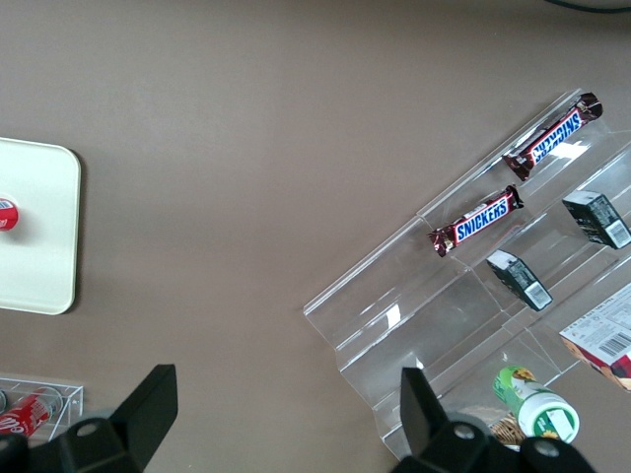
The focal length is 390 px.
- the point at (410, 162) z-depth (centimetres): 58.1
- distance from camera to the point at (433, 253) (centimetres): 59.6
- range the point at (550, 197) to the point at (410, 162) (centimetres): 20.5
